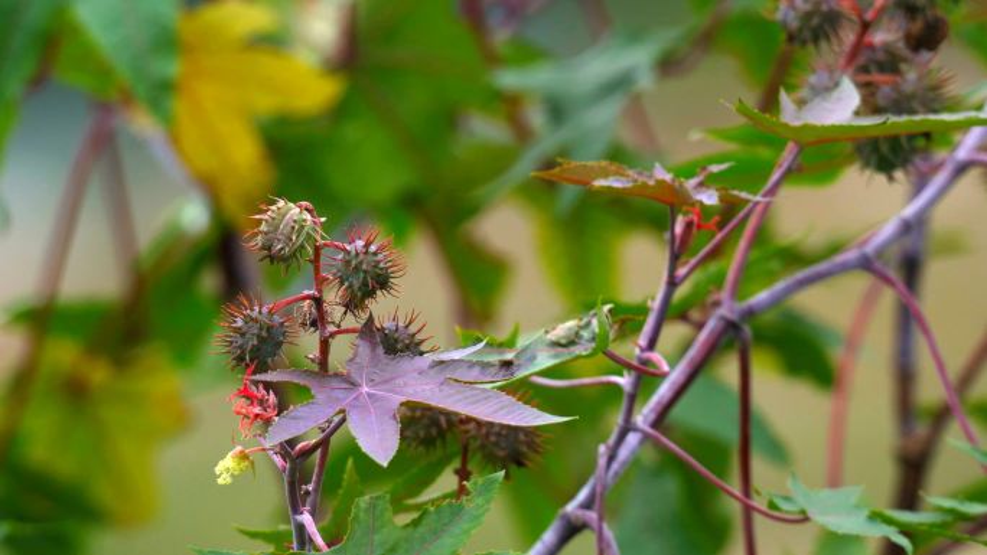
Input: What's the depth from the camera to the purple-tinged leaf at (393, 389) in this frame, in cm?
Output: about 61.6 centimeters
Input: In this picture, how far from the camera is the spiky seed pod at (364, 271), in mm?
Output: about 620 millimeters
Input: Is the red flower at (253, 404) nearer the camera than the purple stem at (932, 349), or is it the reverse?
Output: the red flower
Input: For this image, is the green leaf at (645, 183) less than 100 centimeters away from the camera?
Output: yep
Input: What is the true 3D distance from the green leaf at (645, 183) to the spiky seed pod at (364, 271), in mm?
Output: about 112 millimeters
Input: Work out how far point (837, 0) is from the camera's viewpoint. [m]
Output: about 0.777 meters
